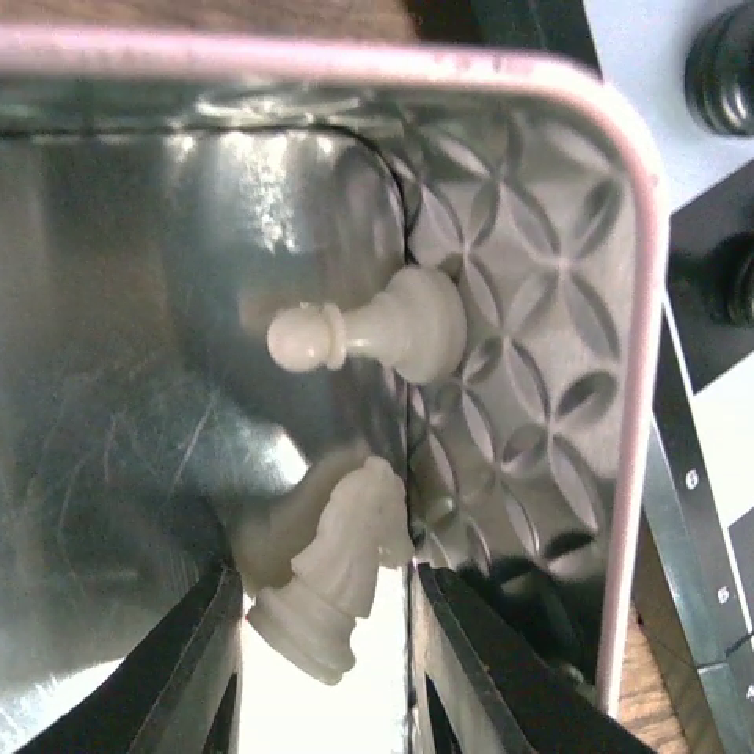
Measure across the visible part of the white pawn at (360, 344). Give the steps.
True size ~ 2.4 cm
Opposite edges: (288, 370), (463, 309)
Apparent size = sqrt((463 - 288)**2 + (370 - 309)**2) = 185 px
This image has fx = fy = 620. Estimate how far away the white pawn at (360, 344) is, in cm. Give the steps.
Distance = focal length * true size / apparent size = 620 * 2.4 / 185 = 8.0 cm
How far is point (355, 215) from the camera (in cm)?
8.7
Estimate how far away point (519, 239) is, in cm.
6.5
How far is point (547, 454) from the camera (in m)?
0.066
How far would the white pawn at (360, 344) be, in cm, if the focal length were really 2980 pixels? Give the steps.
Distance = focal length * true size / apparent size = 2980 * 2.4 / 185 = 38.7 cm
